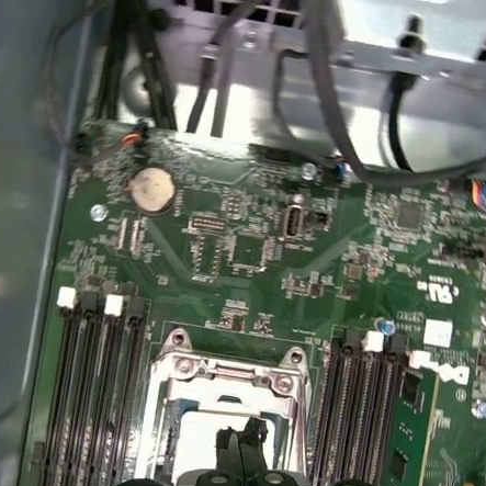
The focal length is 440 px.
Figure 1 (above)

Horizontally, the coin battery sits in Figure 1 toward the left.
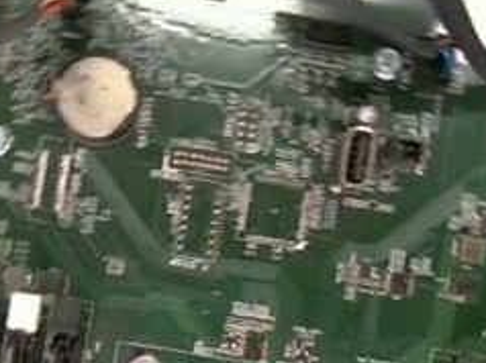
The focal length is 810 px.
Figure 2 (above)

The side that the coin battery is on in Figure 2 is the left.
